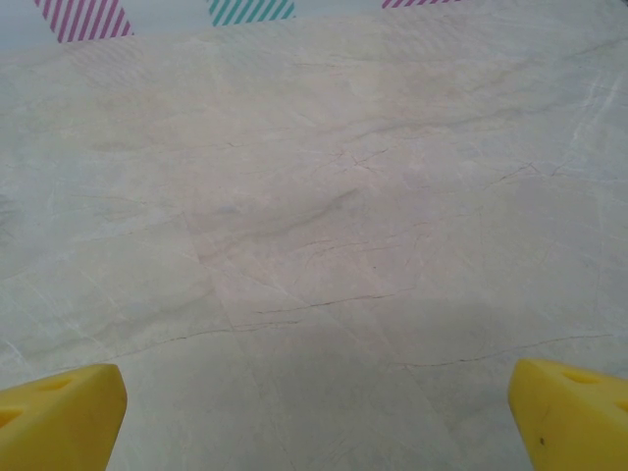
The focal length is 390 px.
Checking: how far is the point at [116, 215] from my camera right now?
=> 0.230 m
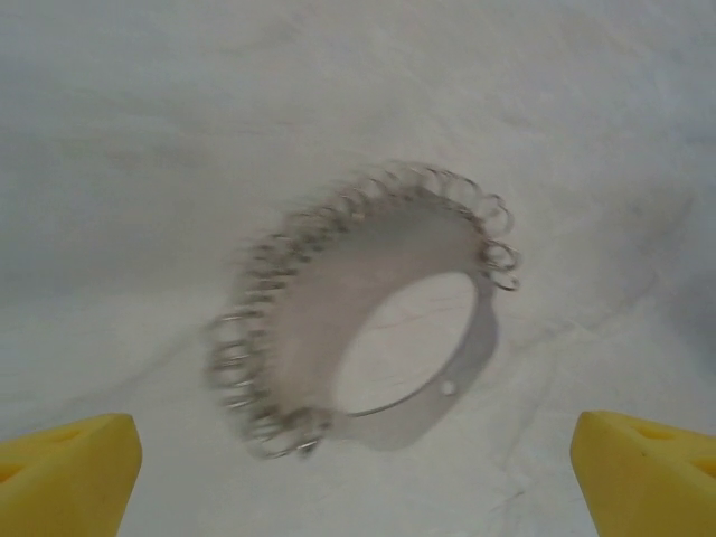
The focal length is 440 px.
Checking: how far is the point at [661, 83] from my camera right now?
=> 0.399 m
